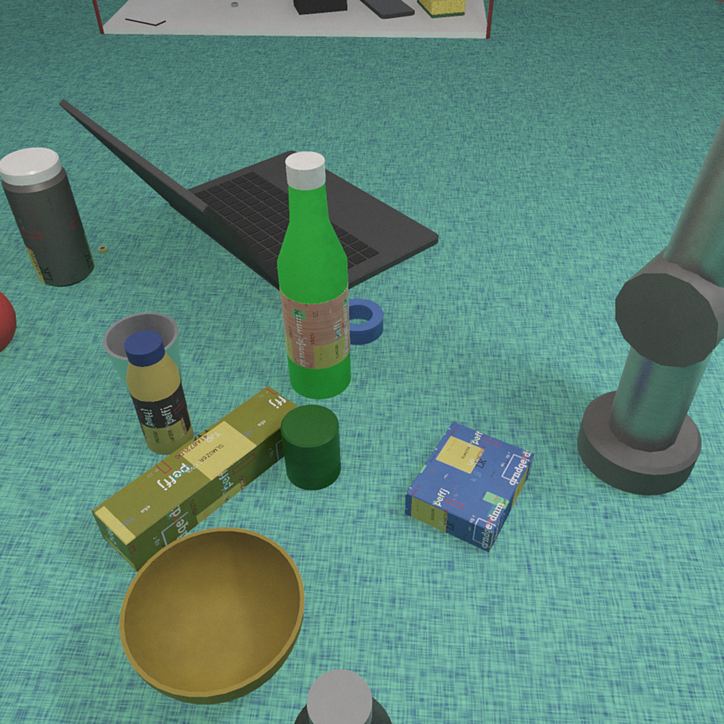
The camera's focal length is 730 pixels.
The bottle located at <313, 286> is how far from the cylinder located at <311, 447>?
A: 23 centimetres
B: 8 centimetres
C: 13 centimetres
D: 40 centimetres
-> C
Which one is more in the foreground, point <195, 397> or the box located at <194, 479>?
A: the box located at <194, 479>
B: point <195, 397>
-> A
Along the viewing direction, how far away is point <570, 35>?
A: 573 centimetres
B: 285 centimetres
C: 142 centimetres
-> C
